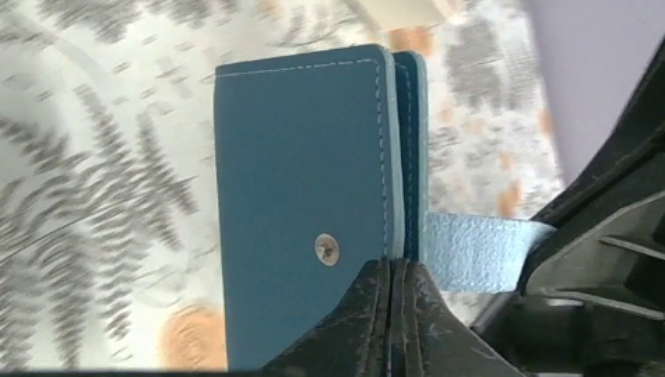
farther from camera: the spot at pixel (55, 134) or the spot at pixel (443, 0)?
=> The spot at pixel (443, 0).
How far away does the spot at pixel (113, 194) sit from the point where this was shot in mm?
=> 253 mm.
In terms of distance from the camera, does the spot at pixel (180, 327) exceed the spot at pixel (10, 291)? (yes/no)
=> Yes.
Looking at this photo, is the spot at pixel (173, 282) farther from the camera than the spot at pixel (327, 169)? (yes/no)
=> Yes.
